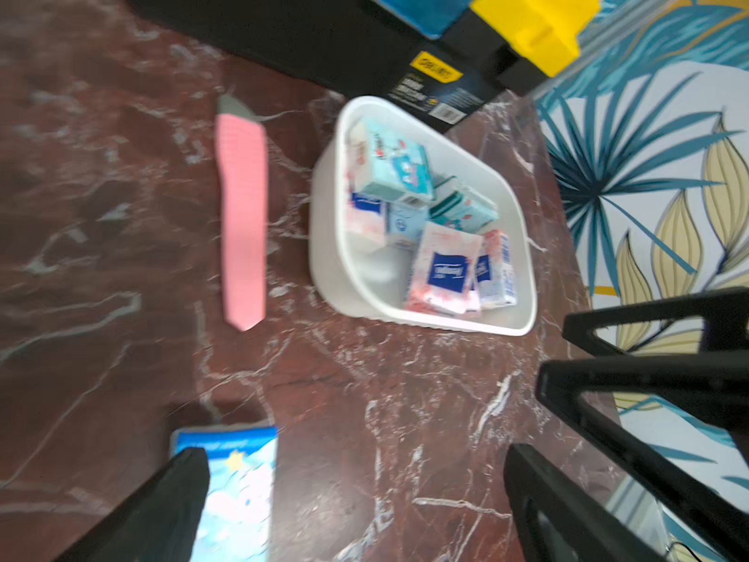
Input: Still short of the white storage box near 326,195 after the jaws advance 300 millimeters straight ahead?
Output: No.
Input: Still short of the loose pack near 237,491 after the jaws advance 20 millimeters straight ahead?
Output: Yes.
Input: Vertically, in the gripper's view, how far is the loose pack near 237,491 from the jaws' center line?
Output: 78 millimeters down.
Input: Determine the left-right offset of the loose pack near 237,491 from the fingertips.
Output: 62 millimeters left.
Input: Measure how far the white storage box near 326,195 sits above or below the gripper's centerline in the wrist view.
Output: 39 millimeters up.
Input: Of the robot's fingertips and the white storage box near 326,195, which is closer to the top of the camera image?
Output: The white storage box near 326,195.
